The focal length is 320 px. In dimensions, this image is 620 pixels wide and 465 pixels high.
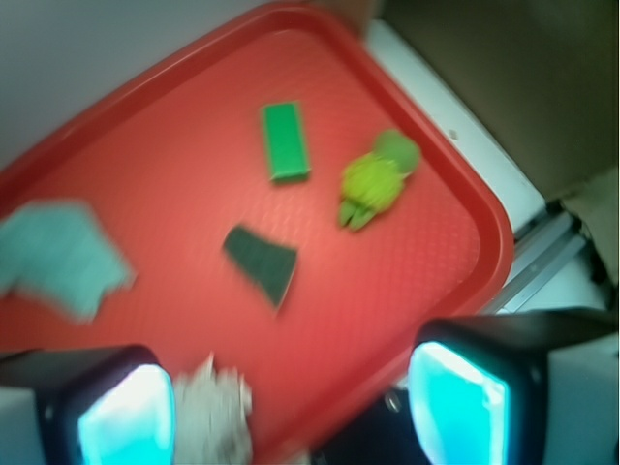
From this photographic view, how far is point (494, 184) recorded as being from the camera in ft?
0.86

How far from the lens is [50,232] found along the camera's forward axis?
0.25m

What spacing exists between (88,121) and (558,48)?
0.35 m

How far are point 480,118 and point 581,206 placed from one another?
0.356 feet

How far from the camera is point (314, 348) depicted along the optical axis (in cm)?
23.4

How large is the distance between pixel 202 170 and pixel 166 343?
137 millimetres

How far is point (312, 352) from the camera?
0.23 metres

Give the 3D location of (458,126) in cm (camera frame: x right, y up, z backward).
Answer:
(14.4, 9.7, -27.2)

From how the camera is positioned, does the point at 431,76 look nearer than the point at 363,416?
No

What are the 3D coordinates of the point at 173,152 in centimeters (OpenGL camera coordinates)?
(-10.0, 7.0, -26.3)

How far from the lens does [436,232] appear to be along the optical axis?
0.817 feet

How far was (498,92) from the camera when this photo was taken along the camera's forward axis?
0.792 feet

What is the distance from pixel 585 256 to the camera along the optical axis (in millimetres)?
249

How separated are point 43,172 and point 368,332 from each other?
29.8cm

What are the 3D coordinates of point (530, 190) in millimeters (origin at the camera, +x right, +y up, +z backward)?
(202, 40, -261)

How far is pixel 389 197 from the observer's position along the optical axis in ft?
0.77

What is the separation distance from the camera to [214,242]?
0.816 ft

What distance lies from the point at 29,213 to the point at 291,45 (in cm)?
26.8

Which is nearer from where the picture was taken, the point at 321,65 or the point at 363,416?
the point at 363,416

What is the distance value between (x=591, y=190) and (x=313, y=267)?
216 mm
